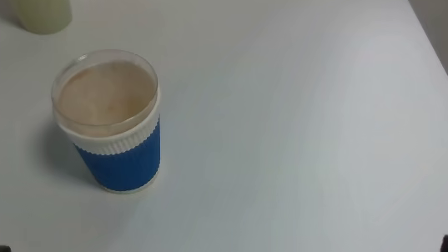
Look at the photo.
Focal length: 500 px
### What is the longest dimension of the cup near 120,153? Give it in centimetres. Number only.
10.6

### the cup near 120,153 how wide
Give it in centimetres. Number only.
6.8

